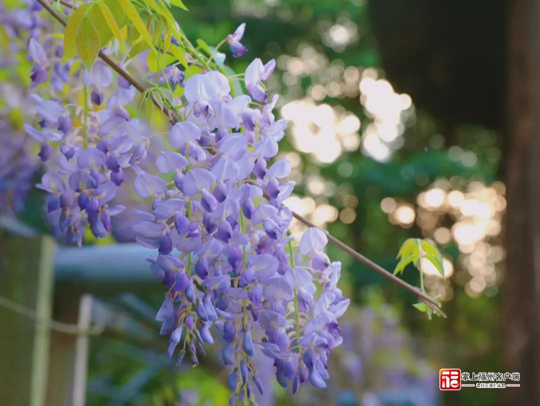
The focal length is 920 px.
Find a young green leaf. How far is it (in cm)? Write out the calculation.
Position in the image: (87, 41)
Endpoints: (85, 14), (89, 69)
Apparent size = sqrt((89 - 85)**2 + (69 - 14)**2) = 55 px
Physical size ~ 3.6 cm
Distance = focal length * physical size / apparent size = 920 * 3.6 / 55 = 60.2 cm
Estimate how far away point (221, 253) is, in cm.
59.6
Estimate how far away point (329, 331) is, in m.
0.624
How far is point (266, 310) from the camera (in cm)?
60.6
